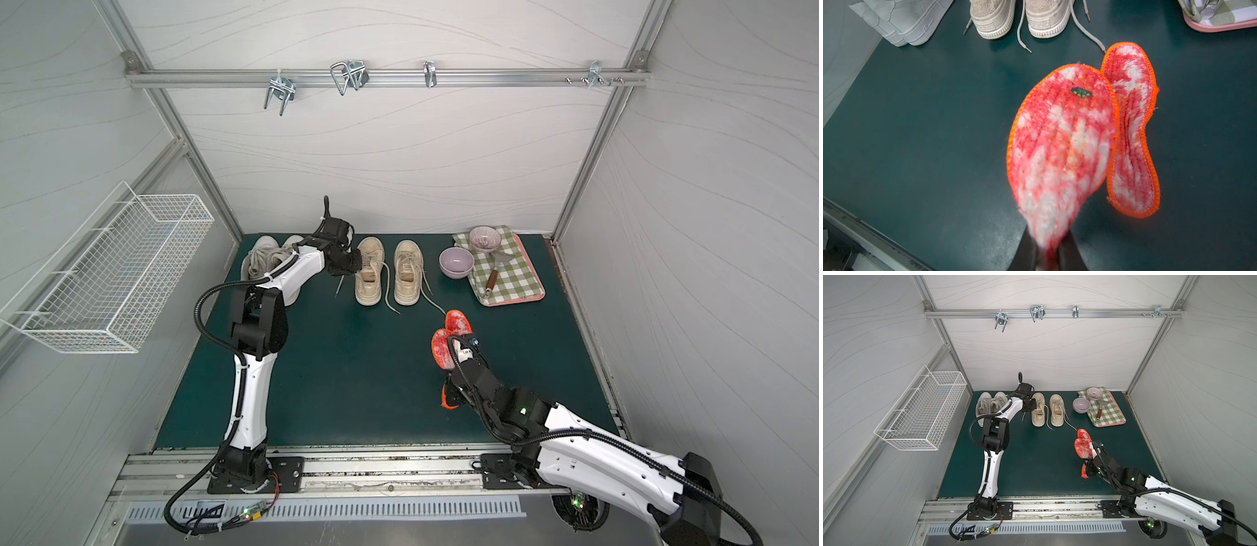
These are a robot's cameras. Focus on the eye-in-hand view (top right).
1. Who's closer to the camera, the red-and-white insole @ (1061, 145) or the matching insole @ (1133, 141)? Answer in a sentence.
Of the two, the red-and-white insole @ (1061, 145) and the matching insole @ (1133, 141), the one nearest the camera is the red-and-white insole.
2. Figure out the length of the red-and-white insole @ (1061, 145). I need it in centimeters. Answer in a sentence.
The actual length of the red-and-white insole @ (1061, 145) is close to 11 cm.
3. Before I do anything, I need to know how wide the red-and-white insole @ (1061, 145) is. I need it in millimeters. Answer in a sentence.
To fit around the red-and-white insole @ (1061, 145), the fingers should spread 56 mm.
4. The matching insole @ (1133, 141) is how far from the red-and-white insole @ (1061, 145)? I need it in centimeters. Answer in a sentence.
The estimated distance from the matching insole @ (1133, 141) to the red-and-white insole @ (1061, 145) is 16 cm.
